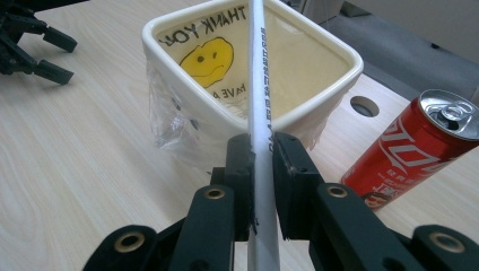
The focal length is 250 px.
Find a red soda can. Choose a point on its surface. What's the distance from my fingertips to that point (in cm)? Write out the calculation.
Where the fingertips would meet: pixel (258, 149), depth: about 11.2 cm
Red soda can: pixel (432, 134), depth: about 18.9 cm
Ahead = object depth - fingertip depth = 18.9 - 11.2 = 7.7 cm
Right of the fingertips: about 14.1 cm
Down from the fingertips: about -0.7 cm
Distance = sqrt(ahead^2 + right^2 + down^2) = sqrt(7.7^2 + 14.1^2 + (-0.7)^2) = 16.1 cm
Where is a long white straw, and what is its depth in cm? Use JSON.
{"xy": [263, 251], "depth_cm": 7.8}
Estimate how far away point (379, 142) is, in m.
0.24
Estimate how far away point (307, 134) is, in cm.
20.9
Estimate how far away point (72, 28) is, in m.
0.44
